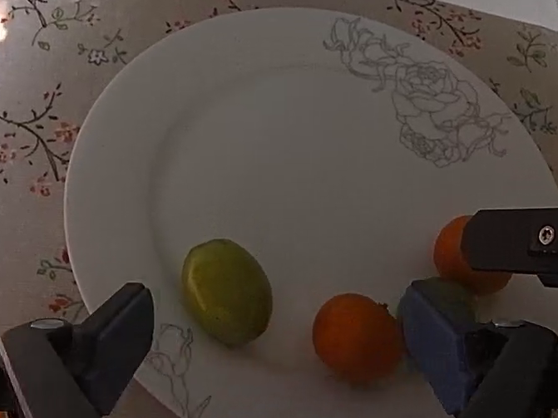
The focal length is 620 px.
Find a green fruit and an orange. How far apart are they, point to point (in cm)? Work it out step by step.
Green fruit: pixel (227, 289), depth ≈ 19.6 cm
Orange: pixel (356, 334), depth ≈ 19.1 cm
Difference across the image ≈ 4.3 cm
Depth difference = 19.6 − 19.1 = 0.5 cm
Straight-line distance = √(difference across the image² + depth difference²) = √(4.3² + 0.5²) = 4.3 cm
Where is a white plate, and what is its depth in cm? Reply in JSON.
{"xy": [319, 139], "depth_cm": 26.7}
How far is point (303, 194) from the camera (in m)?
0.249
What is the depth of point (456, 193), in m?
0.263
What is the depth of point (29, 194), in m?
0.232
